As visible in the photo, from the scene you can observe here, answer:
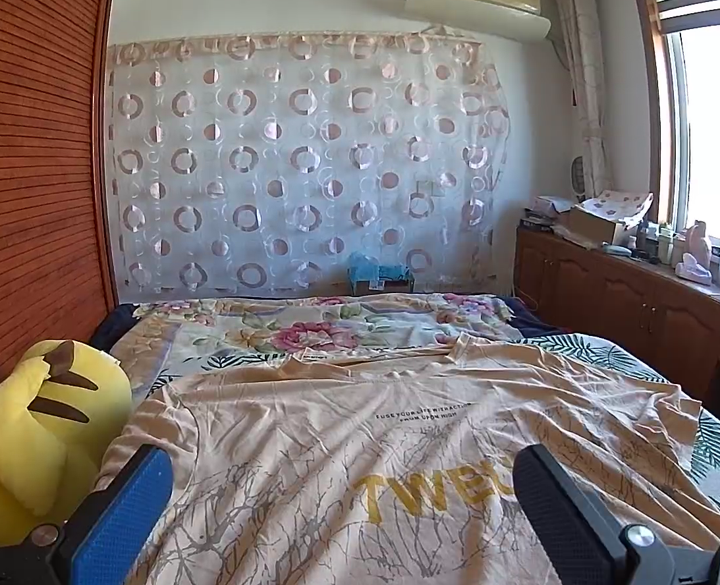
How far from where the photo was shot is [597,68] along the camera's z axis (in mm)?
1796

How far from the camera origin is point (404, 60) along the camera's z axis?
2.002 m

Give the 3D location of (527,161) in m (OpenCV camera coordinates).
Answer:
(1.021, -0.821, 2.259)

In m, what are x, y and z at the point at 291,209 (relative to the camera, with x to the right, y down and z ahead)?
(-0.363, -0.448, 2.141)

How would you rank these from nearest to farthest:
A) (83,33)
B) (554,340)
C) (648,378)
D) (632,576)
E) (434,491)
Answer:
(632,576)
(434,491)
(648,378)
(554,340)
(83,33)

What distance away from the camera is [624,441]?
12.73 inches

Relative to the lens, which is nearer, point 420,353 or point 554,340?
point 420,353

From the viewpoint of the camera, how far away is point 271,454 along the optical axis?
32.8 centimetres

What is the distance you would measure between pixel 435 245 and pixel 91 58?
1933 millimetres

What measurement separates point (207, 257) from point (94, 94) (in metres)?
1.229

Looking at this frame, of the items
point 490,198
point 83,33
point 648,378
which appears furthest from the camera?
point 490,198

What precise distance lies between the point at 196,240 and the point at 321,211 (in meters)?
0.700

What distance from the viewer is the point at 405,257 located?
2.302m

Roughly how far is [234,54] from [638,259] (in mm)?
2256

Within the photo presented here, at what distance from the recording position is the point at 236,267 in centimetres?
216.8

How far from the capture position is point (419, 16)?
6.241ft

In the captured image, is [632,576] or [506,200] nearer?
[632,576]

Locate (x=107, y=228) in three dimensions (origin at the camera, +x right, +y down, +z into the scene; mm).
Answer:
(-837, -234, 1163)

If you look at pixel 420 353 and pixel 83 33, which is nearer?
pixel 420 353

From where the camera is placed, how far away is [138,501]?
79 millimetres

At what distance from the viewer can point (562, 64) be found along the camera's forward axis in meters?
2.096

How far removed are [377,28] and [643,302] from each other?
1.913 metres

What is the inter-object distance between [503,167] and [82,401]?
2.348 meters
